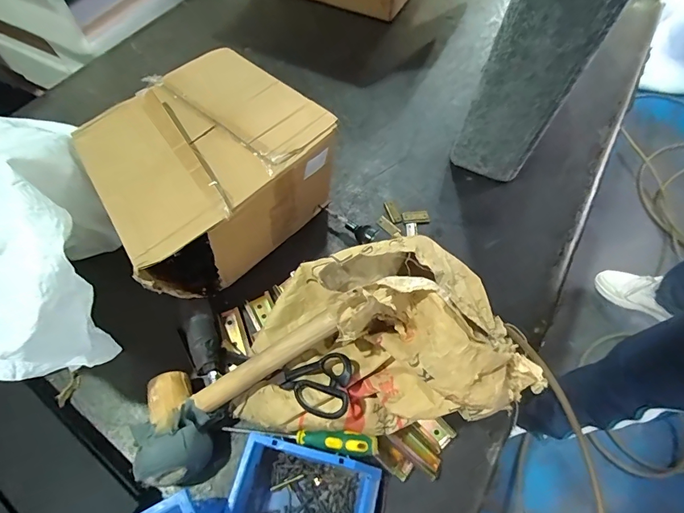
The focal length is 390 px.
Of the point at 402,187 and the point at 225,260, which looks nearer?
the point at 225,260

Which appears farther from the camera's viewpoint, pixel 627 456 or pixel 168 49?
pixel 168 49

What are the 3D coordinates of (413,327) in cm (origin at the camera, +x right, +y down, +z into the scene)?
(8.5, 8.5, 47.1)

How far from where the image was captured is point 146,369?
855 millimetres

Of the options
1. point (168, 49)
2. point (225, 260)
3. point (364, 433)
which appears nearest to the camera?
point (364, 433)

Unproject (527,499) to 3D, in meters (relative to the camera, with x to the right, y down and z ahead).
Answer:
(0.452, 0.590, 0.952)

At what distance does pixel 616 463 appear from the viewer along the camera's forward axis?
0.992 m

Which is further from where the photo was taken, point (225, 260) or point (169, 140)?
point (225, 260)

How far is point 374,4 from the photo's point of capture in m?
1.057

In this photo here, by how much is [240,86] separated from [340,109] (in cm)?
31.9

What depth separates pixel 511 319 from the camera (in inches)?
26.61

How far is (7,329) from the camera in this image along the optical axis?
1.368 ft

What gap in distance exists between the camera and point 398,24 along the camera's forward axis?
1.124m

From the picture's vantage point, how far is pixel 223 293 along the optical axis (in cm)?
67.6

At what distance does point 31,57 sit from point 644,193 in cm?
205.8

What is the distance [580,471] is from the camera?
979 millimetres

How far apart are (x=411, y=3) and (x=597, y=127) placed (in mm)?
654

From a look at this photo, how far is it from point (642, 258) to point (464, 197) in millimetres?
846

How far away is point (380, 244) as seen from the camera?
0.549 meters

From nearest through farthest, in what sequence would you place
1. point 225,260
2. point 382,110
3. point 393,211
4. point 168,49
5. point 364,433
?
point 364,433, point 225,260, point 393,211, point 382,110, point 168,49

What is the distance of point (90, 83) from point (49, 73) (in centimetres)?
32.9

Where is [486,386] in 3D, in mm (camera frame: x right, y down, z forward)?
(154, 138, 415)

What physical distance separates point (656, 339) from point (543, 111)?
1.310 feet
